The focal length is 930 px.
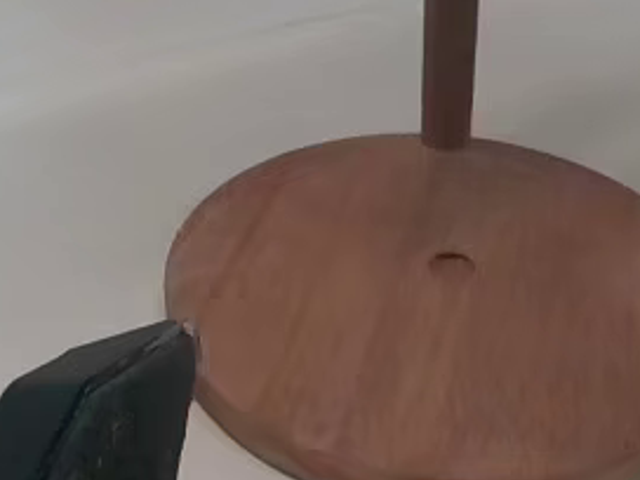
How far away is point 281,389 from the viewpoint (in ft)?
0.626

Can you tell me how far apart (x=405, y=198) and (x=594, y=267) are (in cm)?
5.3

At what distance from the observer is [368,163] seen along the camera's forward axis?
0.873ft

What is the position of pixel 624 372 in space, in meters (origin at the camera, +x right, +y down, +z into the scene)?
(0.066, 0.029, 0.197)

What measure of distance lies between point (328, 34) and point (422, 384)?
219 mm

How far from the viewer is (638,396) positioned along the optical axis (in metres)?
0.191

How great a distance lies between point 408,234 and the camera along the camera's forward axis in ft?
0.777

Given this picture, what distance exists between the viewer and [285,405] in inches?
7.36

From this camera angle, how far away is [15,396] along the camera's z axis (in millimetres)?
78

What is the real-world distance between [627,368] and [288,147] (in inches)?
5.42

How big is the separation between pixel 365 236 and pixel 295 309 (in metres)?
0.034

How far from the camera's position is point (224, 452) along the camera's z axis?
7.53 inches

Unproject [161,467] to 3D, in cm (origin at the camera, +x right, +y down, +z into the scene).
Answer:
(-1.5, 2.2, 9.1)

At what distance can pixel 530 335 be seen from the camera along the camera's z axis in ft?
0.678

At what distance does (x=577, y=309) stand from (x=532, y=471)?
5.4 centimetres

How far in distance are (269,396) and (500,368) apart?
0.161ft

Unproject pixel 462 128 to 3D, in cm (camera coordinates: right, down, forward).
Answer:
(3.3, -2.6, 21.5)

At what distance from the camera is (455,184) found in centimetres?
25.8

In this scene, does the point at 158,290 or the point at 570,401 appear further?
the point at 158,290
